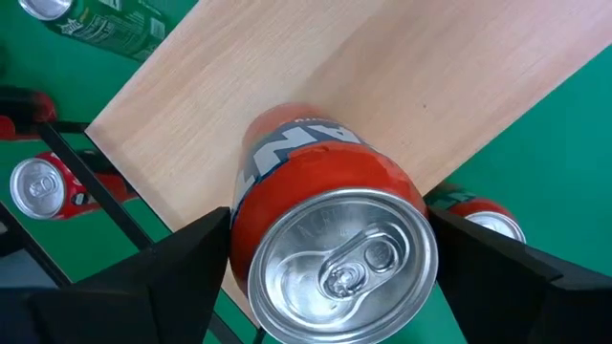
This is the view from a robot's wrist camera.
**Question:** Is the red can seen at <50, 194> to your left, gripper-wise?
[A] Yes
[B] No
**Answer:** A

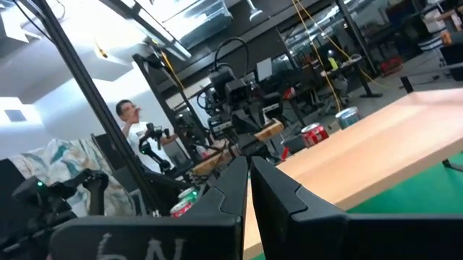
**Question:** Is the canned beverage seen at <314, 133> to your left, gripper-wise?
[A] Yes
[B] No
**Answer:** B

